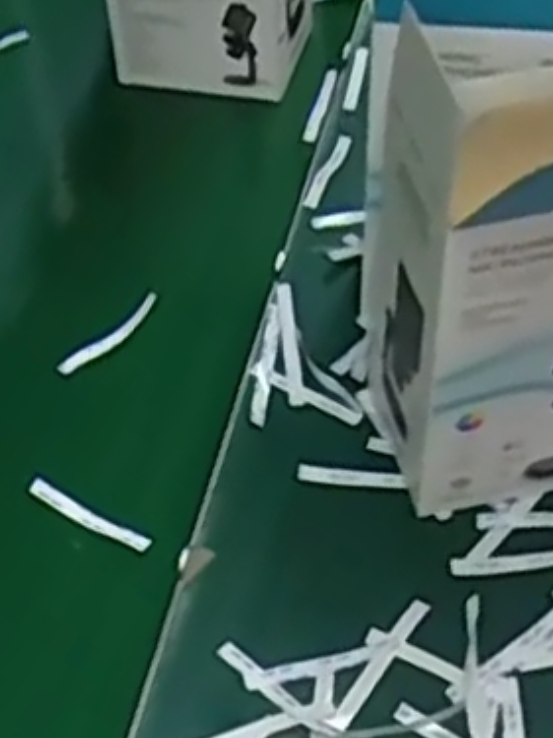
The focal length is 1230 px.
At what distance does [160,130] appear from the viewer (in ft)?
4.001

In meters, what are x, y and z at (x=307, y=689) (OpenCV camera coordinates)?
(0.018, 0.184, 0.694)

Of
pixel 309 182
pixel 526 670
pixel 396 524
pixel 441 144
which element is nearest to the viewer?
pixel 441 144

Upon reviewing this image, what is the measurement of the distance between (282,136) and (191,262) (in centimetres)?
16.8

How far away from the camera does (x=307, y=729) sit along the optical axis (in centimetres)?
66.8

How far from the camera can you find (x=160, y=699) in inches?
27.31

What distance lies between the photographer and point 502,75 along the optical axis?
702mm

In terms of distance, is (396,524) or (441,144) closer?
(441,144)

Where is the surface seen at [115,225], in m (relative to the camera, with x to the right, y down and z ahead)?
(-0.166, -0.146, 1.274)

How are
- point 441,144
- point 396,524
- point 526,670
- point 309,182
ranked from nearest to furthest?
point 441,144, point 526,670, point 396,524, point 309,182

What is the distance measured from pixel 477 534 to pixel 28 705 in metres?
0.325

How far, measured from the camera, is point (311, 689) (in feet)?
2.278

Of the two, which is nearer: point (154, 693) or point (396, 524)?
point (154, 693)

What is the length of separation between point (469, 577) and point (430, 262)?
0.659 feet

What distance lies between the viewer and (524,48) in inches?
28.50

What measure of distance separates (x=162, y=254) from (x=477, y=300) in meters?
0.666

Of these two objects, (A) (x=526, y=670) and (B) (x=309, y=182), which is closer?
(A) (x=526, y=670)

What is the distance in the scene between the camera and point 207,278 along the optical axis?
126.6 centimetres

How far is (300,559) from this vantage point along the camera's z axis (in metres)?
0.750

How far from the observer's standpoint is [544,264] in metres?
0.641

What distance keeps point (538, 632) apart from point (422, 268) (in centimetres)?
22.3

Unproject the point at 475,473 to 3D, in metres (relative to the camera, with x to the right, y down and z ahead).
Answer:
(0.120, 0.064, 0.751)

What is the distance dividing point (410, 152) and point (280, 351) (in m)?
0.237
